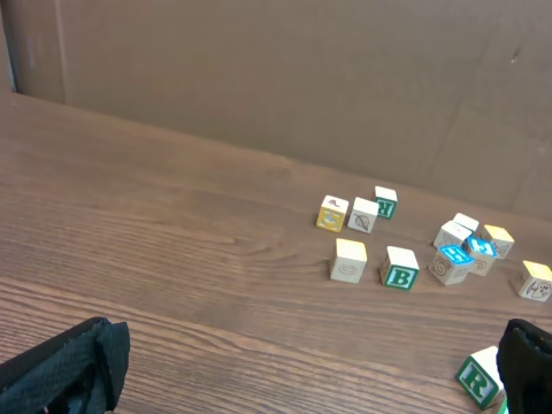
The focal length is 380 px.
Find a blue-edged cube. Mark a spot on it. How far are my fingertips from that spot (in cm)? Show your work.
Where the fingertips would meet: at (296, 341), depth ≈ 9.5 cm
Blue-edged cube: at (452, 262), depth ≈ 40.5 cm
Ahead = object depth − fingertip depth = 40.5 − 9.5 = 31.0 cm
Right of the fingertips ≈ 16.7 cm
Down from the fingertips ≈ 2.5 cm
Straight-line distance = √(ahead² + right² + down²) = √(31.0² + 16.7² + 2.5²) = 35.3 cm
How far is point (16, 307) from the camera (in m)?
0.279
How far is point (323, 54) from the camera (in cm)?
56.7
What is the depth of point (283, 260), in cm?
39.5
